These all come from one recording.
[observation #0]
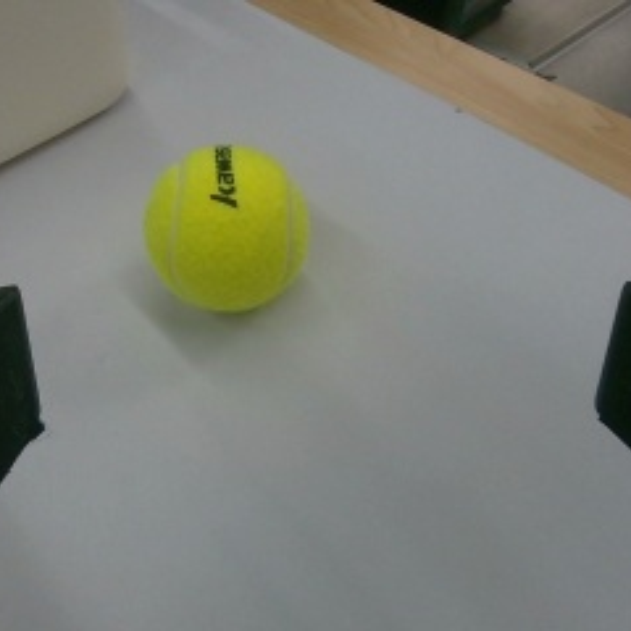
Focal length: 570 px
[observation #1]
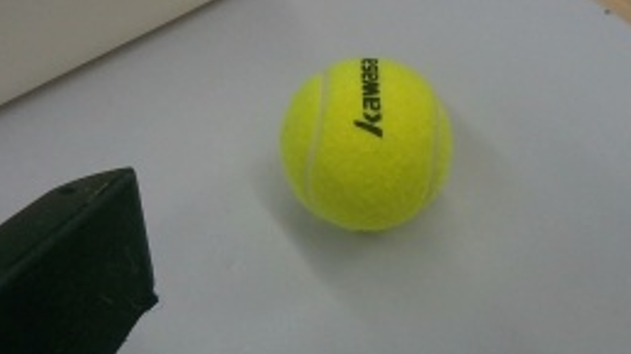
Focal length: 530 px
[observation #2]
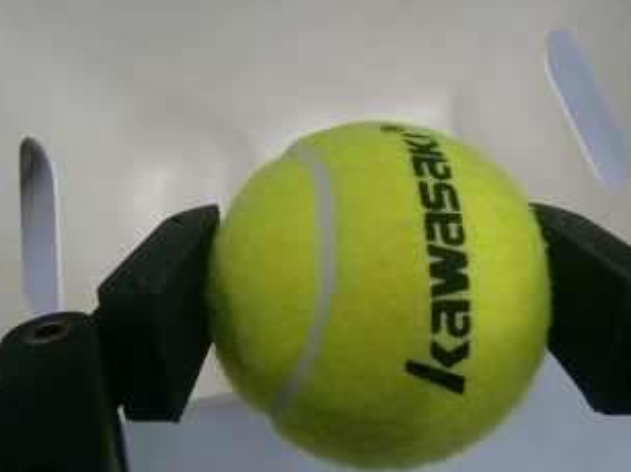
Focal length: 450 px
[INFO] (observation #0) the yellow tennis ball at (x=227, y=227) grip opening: 2.4 inches
